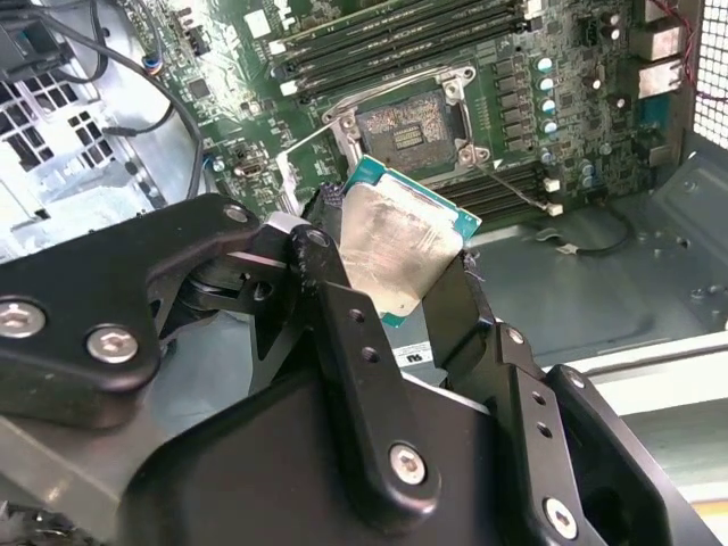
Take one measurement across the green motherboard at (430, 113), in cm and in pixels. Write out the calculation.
Real size ~ 29.5 cm
Endpoints: (195, 113), (638, 113)
Apparent size = 638 - 195 = 443 px
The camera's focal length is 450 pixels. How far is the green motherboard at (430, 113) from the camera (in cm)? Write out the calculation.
Depth = focal length * real size / apparent size = 450 * 29.5 / 443 = 30.0 cm
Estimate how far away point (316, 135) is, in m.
0.309
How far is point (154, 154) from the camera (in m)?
0.333
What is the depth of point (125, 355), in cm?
6.1
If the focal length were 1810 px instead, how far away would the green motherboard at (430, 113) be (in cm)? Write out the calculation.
Depth = focal length * real size / apparent size = 1810 * 29.5 / 443 = 120.5 cm
